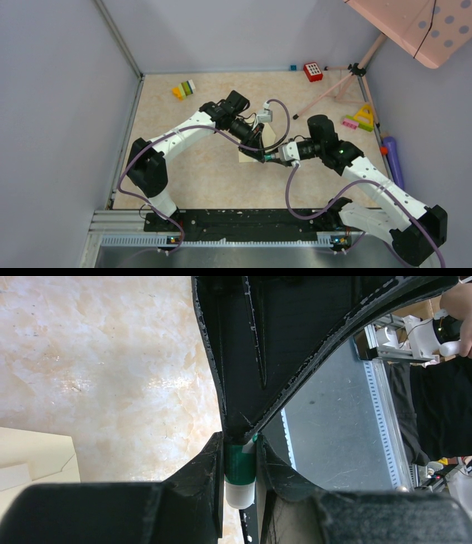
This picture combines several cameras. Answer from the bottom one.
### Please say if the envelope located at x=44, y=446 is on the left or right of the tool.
Left.

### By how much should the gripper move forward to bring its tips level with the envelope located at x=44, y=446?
Around 49 millimetres.

